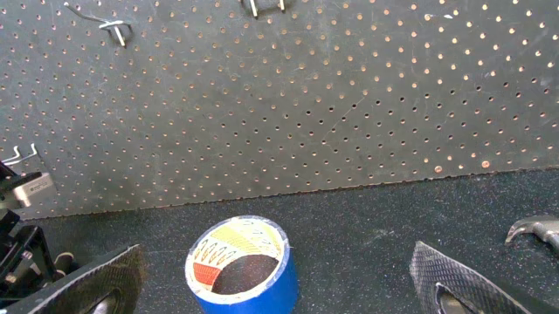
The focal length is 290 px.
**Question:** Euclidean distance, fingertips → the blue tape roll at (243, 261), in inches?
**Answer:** Close to 8.2 inches.

